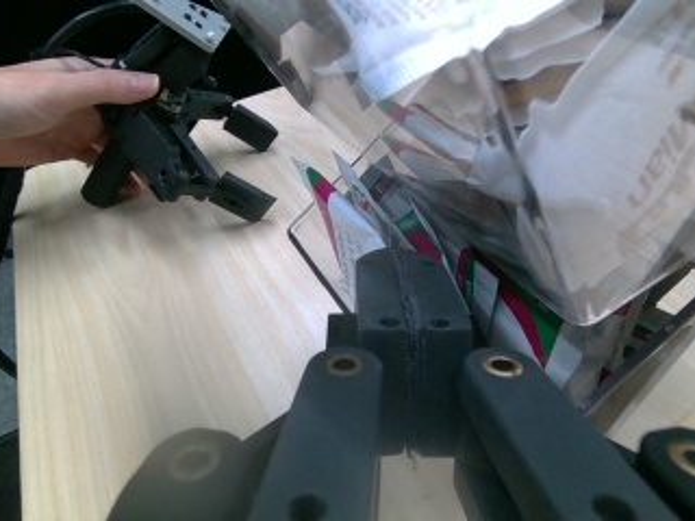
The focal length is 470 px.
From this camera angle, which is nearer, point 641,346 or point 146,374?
point 641,346

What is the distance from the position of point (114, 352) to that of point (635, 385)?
0.819 ft

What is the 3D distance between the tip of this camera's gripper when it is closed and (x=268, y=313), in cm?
17.1

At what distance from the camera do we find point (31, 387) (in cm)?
25.2

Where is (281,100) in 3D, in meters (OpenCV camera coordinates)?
(-0.066, -0.159, 0.471)

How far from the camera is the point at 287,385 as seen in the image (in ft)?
0.78

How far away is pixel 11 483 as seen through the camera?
33.8 centimetres

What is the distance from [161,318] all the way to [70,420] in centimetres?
6.9

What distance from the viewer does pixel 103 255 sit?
0.32 meters

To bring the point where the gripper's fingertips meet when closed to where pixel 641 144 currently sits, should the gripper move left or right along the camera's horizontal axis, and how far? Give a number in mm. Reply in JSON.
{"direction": "right", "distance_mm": 29}

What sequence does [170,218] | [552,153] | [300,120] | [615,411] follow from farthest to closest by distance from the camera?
[300,120], [170,218], [615,411], [552,153]

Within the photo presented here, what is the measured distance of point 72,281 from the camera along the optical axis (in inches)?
12.18

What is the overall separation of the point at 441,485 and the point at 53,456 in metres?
0.18

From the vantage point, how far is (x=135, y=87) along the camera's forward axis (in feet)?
0.90

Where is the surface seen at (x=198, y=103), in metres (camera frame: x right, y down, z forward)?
(-0.109, -0.115, 0.346)

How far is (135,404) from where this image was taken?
0.24 metres

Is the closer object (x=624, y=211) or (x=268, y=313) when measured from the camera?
(x=624, y=211)

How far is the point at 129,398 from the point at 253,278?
0.312 ft

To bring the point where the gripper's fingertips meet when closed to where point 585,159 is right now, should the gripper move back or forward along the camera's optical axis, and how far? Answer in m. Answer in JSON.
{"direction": "back", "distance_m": 0.051}

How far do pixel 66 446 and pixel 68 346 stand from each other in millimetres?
65

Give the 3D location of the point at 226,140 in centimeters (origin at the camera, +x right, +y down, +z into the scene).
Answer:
(-10.8, -10.8, 42.4)

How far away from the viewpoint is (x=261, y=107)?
465 mm

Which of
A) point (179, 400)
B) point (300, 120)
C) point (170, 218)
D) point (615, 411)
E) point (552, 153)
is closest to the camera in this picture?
point (552, 153)

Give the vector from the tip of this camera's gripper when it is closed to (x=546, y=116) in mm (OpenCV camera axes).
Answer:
(14, -27, -53)

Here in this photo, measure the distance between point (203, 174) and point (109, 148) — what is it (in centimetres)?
9.0

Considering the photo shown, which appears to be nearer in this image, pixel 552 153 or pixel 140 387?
pixel 552 153

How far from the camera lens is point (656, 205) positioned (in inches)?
2.71
